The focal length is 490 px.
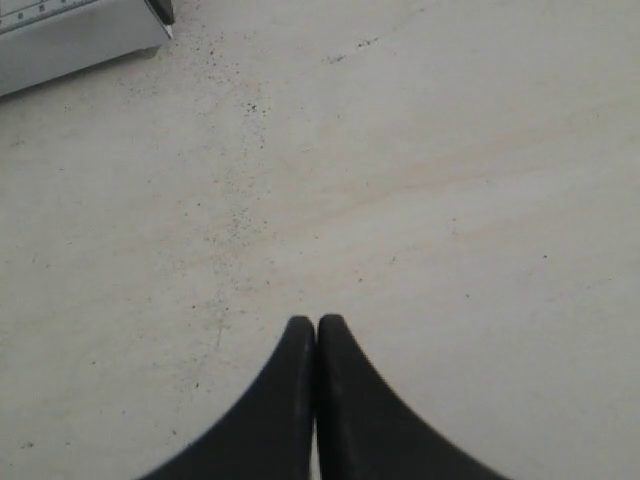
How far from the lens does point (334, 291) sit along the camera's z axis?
0.629 ft

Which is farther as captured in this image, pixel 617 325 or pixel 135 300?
pixel 135 300

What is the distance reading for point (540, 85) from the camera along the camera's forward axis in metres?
0.20

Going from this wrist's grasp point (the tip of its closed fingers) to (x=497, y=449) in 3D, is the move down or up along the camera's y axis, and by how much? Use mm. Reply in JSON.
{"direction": "down", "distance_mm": 44}

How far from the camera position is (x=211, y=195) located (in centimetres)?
21.4

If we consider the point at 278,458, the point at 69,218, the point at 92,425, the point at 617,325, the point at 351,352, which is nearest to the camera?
the point at 278,458

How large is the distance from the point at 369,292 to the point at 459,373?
0.04m

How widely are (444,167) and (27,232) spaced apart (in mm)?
186

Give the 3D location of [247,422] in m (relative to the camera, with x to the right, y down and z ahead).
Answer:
(-0.010, 0.030, 0.073)

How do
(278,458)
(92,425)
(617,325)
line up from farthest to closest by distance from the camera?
(92,425) > (617,325) > (278,458)

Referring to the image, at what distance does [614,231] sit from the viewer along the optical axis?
0.18 m

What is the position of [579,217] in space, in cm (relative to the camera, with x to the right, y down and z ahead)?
(9.7, -0.1, 18.4)

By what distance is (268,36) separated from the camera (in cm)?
23.6

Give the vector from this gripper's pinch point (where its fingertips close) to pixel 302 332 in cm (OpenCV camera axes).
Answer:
(-0.3, -0.8, -1.5)

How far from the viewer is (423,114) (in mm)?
209

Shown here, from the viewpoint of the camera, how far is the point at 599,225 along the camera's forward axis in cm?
18.2

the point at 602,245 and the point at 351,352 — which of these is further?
the point at 602,245

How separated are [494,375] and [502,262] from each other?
0.133 ft

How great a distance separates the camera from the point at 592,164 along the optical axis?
190 millimetres

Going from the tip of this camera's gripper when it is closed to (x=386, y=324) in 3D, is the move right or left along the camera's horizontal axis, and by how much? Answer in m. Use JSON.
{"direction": "right", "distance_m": 0.026}

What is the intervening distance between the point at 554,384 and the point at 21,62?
258mm

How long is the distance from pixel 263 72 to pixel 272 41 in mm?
17

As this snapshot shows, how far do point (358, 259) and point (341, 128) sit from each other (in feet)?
0.19

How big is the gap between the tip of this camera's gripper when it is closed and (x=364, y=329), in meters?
0.07

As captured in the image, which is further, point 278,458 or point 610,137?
point 610,137

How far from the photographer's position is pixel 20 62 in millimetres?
227

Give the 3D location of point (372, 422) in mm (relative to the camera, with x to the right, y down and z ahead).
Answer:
(8, 30, 74)
